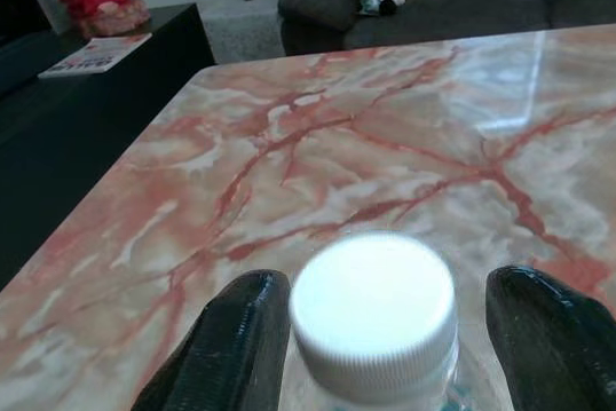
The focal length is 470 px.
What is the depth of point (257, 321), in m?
0.073
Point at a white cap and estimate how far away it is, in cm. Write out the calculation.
Position in the image: (371, 301)
Endpoints: (291, 318), (456, 318)
Span in the image = 456 - 291 = 165 px
Physical span ~ 2.9 cm
Distance from the camera = focal length * physical span / span in the image = 470 * 2.9 / 165 = 8.3 cm
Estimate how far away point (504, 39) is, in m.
0.538
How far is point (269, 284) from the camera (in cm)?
8.4
